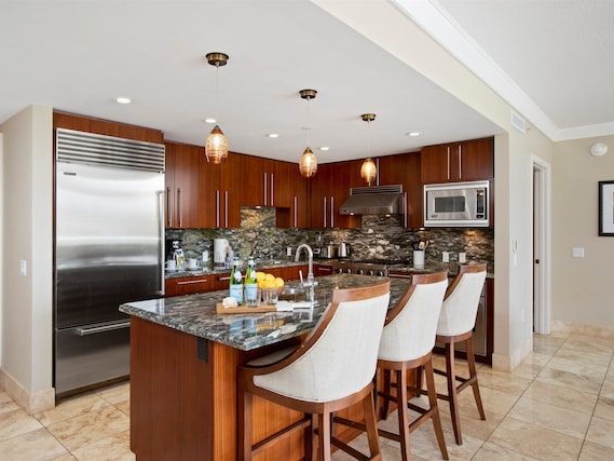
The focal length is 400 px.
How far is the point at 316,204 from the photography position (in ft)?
19.8

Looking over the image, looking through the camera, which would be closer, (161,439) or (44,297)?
(161,439)

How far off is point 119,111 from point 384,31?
2216 millimetres

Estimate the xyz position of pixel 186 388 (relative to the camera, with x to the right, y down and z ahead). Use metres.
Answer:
(-0.58, 0.76, 1.93)

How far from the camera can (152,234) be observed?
12.2 ft

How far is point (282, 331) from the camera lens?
1779mm

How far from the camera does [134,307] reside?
7.23ft

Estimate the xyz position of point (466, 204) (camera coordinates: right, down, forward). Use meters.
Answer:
(1.69, -0.28, 4.34)

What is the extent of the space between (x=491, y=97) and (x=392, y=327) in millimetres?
2363

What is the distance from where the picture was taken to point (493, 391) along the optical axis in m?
3.49

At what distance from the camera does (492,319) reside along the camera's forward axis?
13.6 feet

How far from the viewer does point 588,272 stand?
5.17 meters

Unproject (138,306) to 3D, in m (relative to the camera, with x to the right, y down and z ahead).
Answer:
(-0.94, 0.42, 2.24)

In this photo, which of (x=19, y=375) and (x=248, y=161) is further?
(x=248, y=161)

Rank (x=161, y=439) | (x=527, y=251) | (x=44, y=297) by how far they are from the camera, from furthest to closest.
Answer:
1. (x=527, y=251)
2. (x=44, y=297)
3. (x=161, y=439)

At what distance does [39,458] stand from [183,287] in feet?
6.33

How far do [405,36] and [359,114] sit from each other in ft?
3.60

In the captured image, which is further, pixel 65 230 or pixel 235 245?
pixel 235 245

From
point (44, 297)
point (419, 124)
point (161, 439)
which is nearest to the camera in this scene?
point (161, 439)

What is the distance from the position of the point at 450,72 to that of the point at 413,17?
656 mm

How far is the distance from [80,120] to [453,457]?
3.67 m

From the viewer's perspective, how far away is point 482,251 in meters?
4.64

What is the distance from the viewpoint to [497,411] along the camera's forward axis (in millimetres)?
3088
